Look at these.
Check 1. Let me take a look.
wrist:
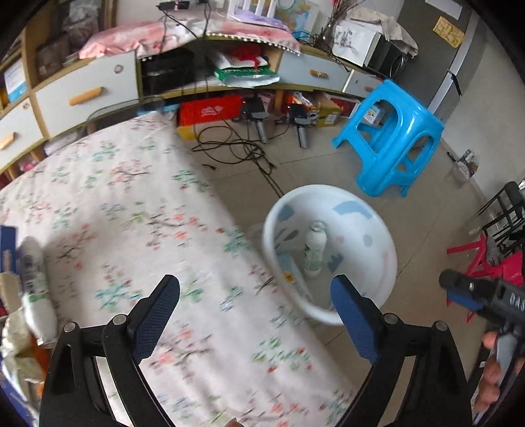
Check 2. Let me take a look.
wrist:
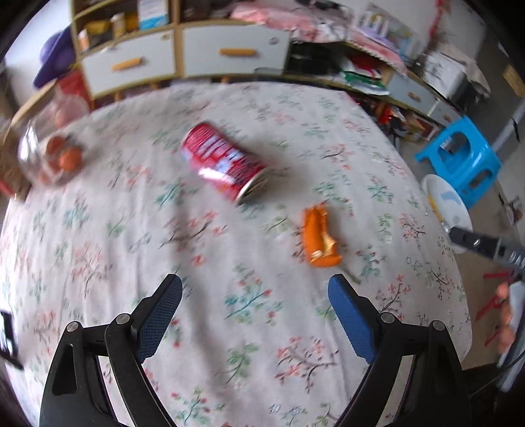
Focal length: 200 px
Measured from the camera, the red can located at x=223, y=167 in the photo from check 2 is 16.3 cm away.
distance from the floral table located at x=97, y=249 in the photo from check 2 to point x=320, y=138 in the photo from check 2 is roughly 31.5 cm
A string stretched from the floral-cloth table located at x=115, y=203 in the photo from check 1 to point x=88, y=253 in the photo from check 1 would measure 6.7 cm.
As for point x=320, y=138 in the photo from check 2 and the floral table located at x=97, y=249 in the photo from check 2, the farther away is point x=320, y=138 in the photo from check 2.
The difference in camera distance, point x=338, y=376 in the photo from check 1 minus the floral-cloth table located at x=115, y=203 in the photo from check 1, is -4.8 cm.
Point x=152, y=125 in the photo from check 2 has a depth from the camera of 23.9 cm.
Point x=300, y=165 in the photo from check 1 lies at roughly 80.6 cm from the camera.
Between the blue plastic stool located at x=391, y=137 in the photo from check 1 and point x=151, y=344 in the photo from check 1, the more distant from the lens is the blue plastic stool located at x=391, y=137 in the photo from check 1.
